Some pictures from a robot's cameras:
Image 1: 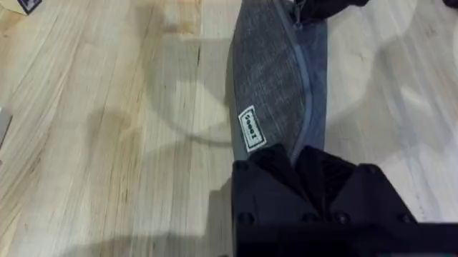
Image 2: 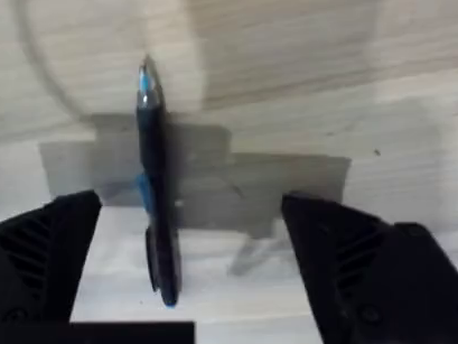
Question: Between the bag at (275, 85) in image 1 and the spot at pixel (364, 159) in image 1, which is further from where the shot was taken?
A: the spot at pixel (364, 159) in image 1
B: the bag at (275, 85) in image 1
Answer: A

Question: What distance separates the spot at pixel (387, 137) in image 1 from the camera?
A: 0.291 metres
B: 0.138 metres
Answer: A

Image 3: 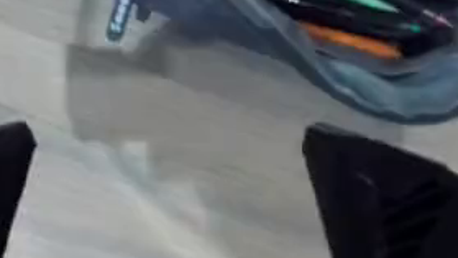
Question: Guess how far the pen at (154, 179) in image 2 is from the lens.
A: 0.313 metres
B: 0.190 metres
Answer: B

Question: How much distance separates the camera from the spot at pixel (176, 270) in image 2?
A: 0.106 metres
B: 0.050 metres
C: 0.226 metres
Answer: C

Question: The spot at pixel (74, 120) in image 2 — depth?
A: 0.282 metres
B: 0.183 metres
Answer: B

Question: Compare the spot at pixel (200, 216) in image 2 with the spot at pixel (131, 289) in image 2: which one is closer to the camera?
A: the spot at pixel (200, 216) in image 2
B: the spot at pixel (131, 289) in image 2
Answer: A

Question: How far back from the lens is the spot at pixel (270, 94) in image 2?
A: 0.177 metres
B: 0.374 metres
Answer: A

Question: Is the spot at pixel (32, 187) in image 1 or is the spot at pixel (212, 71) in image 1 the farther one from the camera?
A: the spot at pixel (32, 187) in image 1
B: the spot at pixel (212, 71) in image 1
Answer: B

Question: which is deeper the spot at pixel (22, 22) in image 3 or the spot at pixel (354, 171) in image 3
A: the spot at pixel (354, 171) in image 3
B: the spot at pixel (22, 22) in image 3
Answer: B

